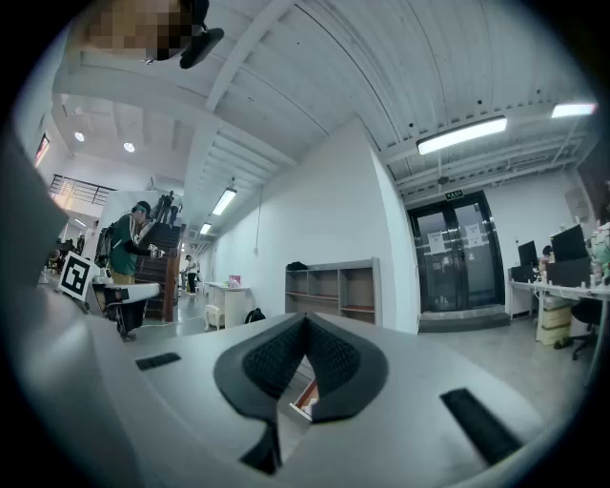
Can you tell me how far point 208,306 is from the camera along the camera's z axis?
1.876 m

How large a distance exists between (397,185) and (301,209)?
1.868 meters

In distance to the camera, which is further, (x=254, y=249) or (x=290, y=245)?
(x=254, y=249)

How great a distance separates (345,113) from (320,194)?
984 millimetres

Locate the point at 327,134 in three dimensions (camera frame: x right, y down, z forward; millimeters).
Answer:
(270, -1314, 1527)

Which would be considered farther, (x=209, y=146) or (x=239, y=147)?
(x=239, y=147)

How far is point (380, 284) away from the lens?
33.61 inches

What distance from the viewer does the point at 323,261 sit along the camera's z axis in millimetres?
1259

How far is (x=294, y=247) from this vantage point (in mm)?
1582

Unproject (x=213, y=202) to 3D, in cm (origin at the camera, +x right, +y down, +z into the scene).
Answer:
(-226.9, -93.9, 309.1)

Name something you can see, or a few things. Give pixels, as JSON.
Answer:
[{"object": "drawer", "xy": [303, 401]}]

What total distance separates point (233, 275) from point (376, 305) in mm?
2339

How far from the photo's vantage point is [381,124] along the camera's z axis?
51.14 inches

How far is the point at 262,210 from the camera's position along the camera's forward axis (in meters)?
2.346

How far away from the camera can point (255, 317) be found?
1591 millimetres

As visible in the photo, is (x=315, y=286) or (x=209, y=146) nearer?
(x=315, y=286)

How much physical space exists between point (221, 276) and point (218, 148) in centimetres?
324.1

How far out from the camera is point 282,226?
1818mm
